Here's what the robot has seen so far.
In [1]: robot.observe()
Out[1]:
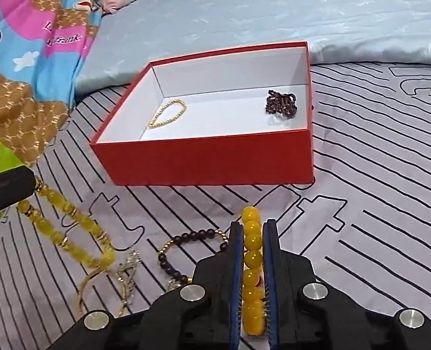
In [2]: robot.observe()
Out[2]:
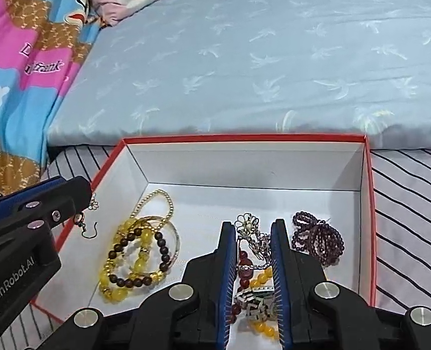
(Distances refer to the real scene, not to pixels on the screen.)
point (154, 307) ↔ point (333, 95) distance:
11.6 in
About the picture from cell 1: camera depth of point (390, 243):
8.7 in
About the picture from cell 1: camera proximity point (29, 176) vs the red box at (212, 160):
Point (29, 176)
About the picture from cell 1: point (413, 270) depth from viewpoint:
7.8 in
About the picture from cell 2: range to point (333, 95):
12.0 in
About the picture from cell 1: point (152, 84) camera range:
17.3 in
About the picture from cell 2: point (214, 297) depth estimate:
3.2 in
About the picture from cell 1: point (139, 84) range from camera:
16.0 in
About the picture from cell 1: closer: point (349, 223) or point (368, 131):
Point (349, 223)
